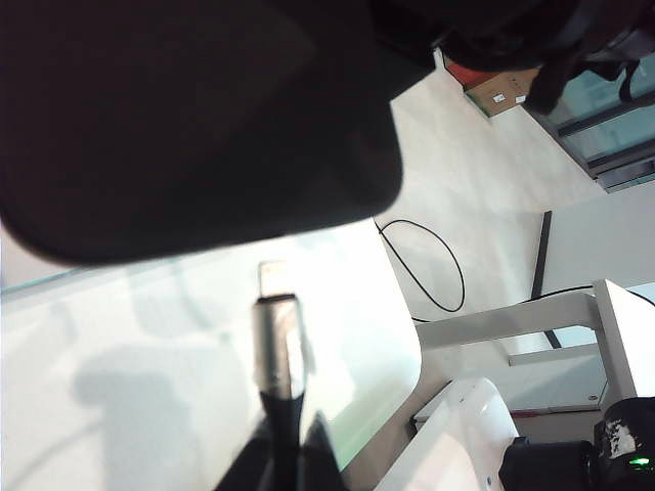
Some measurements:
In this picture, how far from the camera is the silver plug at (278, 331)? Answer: 92 mm
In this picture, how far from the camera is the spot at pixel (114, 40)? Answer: 76 mm
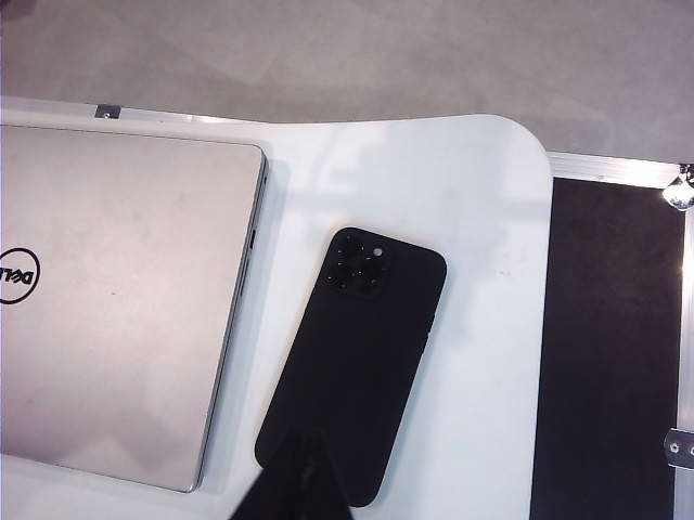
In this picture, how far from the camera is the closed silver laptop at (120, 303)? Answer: 329 mm
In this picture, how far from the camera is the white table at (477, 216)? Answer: 330 mm
